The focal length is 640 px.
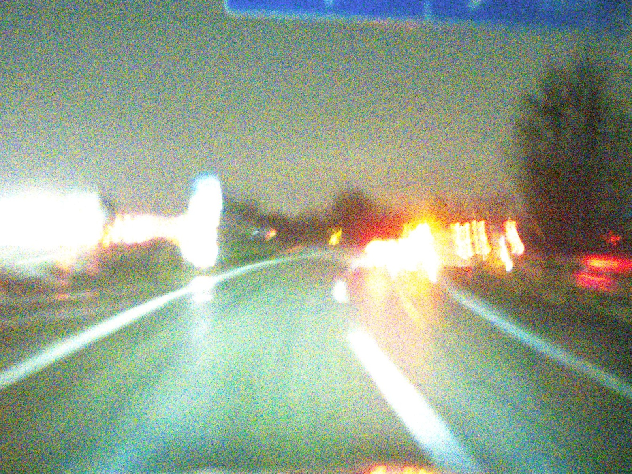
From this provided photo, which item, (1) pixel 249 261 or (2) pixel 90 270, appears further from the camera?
(2) pixel 90 270

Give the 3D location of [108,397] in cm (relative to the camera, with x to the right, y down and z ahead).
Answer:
(-194, 143, 593)

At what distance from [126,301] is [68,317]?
238 centimetres

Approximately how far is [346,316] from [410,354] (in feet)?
13.1

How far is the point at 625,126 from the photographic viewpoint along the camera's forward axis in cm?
3019

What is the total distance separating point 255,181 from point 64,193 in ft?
91.5

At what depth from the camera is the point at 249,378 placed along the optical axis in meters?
7.08

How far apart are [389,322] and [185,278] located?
10.0 metres

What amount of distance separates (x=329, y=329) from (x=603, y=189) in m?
25.5

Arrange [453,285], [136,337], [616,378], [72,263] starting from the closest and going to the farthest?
[616,378]
[136,337]
[453,285]
[72,263]

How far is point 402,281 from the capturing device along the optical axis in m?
24.5

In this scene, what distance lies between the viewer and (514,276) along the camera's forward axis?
24547 mm

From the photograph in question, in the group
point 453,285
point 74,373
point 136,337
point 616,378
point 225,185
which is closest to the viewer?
point 74,373

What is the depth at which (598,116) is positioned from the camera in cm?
3183

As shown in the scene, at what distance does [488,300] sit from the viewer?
56.0 feet

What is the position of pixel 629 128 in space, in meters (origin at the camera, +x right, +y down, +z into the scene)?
(14.69, -4.82, 30.17)

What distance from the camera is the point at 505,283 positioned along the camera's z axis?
23891 millimetres

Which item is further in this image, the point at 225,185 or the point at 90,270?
the point at 90,270

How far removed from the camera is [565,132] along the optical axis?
99.6 ft

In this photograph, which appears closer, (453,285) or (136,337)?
(136,337)

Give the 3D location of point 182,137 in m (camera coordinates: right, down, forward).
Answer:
(-5.78, -4.10, 27.50)

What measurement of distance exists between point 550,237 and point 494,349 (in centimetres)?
3175

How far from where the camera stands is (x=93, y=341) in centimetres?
884
